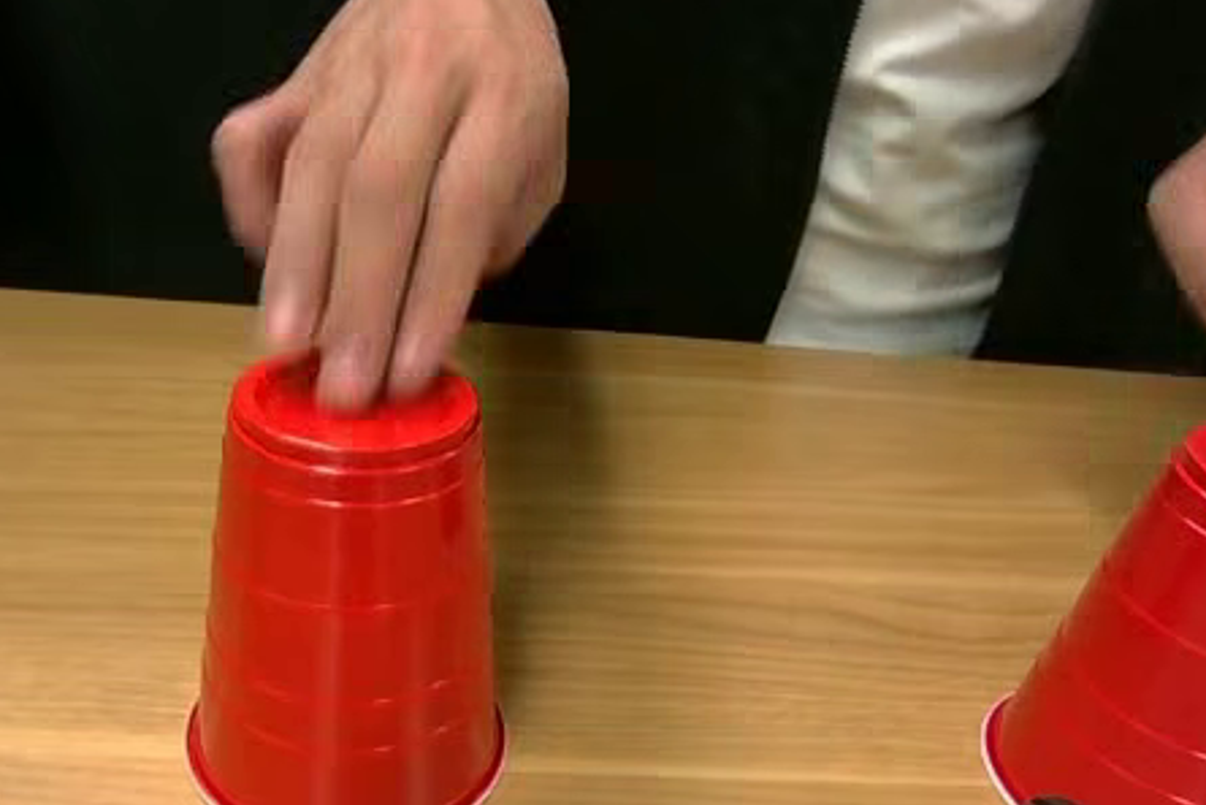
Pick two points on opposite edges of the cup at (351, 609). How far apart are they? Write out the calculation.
Real size ~ 7.3 cm
Edge pixels: (209, 594), (489, 625)
Apparent size = sqrt((489 - 209)**2 + (625 - 594)**2) = 282 px
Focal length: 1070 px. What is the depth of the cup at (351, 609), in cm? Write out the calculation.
Distance = focal length * real size / apparent size = 1070 * 7.3 / 282 = 27.7 cm
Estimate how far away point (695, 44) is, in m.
0.59
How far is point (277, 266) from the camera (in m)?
0.25
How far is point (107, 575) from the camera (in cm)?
37.8
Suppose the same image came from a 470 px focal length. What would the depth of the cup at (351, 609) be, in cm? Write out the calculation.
Distance = focal length * real size / apparent size = 470 * 7.3 / 282 = 12.2 cm
